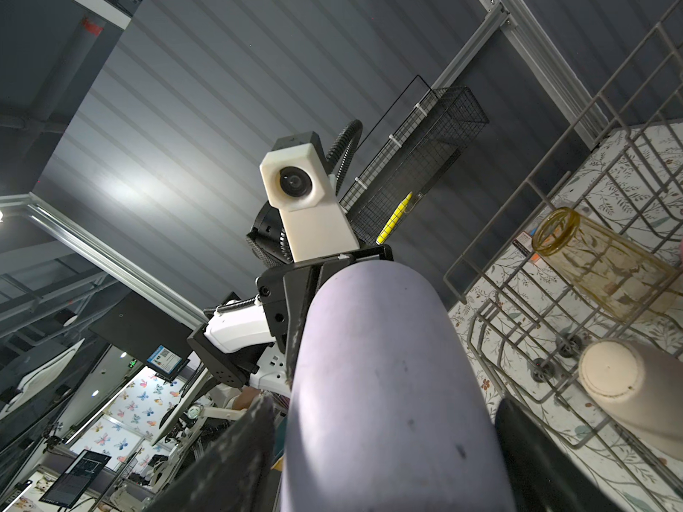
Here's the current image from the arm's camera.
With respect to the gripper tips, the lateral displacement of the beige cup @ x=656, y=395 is 21.0 centimetres to the right.
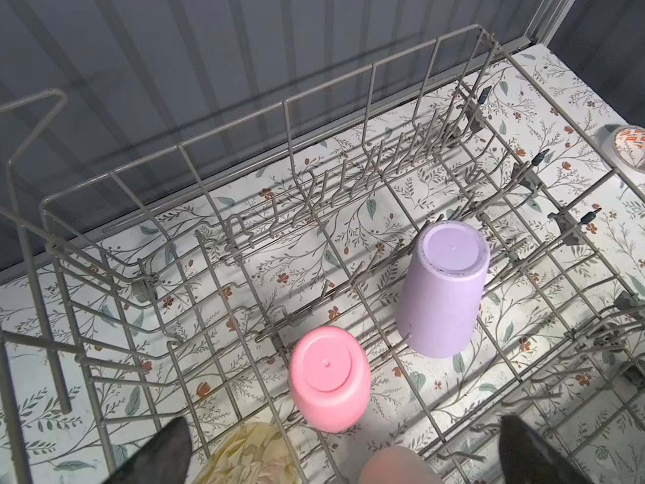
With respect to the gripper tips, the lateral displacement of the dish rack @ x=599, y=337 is 31.5 centimetres to the right.
